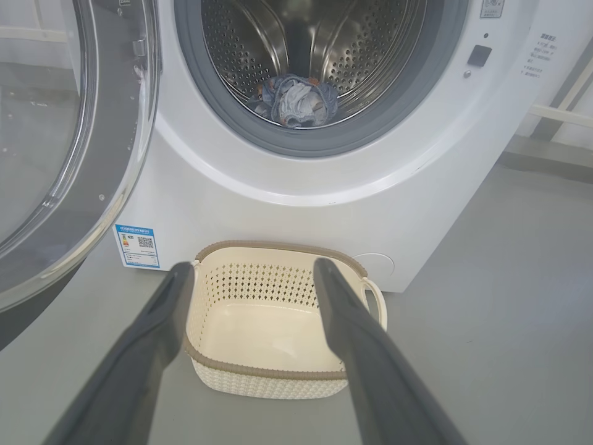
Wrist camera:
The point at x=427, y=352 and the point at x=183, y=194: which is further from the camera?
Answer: the point at x=427, y=352
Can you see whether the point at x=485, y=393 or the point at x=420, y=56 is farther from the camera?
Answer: the point at x=485, y=393
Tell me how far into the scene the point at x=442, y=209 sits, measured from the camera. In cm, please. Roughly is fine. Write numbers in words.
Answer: fifty centimetres
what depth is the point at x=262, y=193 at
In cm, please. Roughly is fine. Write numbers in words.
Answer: forty-seven centimetres
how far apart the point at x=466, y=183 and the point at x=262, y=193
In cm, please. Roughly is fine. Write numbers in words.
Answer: thirty centimetres
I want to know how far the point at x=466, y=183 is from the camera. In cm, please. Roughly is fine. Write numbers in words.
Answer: forty-seven centimetres
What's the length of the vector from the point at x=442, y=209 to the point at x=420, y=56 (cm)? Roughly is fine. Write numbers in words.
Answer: twenty-three centimetres
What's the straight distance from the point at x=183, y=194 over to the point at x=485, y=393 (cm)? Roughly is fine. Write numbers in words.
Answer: sixty centimetres
